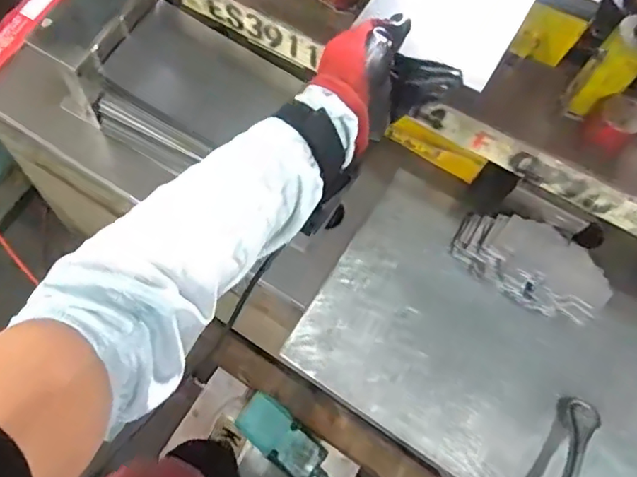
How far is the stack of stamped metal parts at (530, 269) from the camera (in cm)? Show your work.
Endpoints: (461, 222), (604, 305)
Real size ~ 17.2 cm
Size in pixels = sqrt((604 - 461)**2 + (305 - 222)**2) = 165 px
Focal length ~ 560 px
Distance from the camera = focal length * real size / size in pixels = 560 * 17.2 / 165 = 58.4 cm
